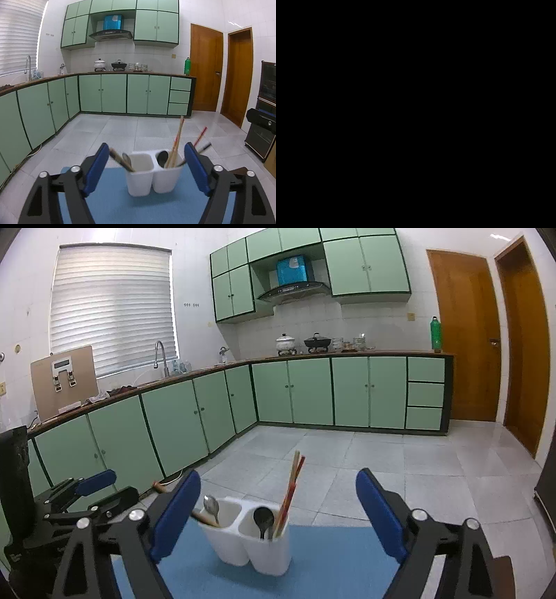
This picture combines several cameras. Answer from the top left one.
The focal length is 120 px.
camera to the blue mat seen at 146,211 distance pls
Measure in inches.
That's 9.7 in.
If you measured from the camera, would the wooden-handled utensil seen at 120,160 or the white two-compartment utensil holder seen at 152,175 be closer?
Pretty sure it's the wooden-handled utensil.
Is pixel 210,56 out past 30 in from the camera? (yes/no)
yes
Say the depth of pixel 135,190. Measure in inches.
I'd say 11.0 in.
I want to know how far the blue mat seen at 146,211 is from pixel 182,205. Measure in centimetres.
Around 10.1 cm.
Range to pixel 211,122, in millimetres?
I'd estimate 1994 mm.
